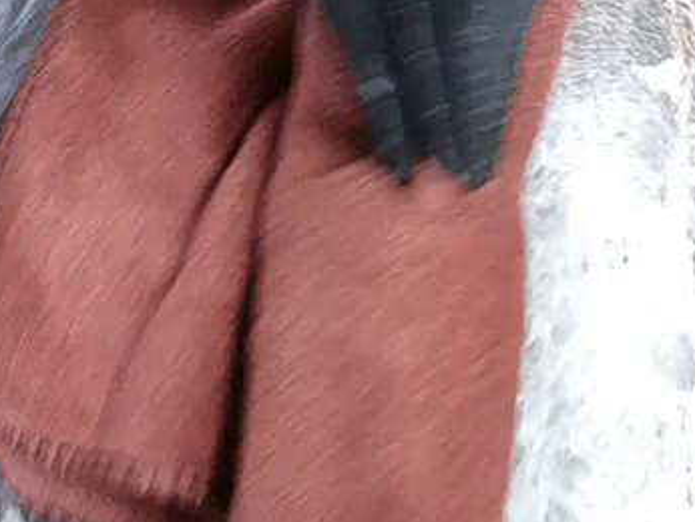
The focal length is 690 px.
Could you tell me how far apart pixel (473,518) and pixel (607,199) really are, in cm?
10.3
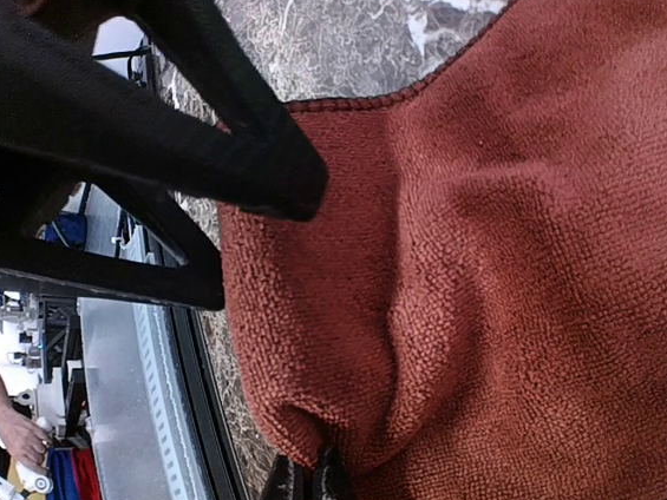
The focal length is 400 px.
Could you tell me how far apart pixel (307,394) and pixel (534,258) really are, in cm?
5.8
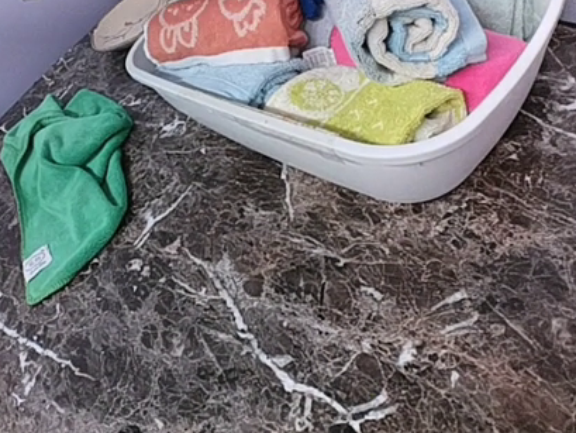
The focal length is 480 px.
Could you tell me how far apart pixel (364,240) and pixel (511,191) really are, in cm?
10.5
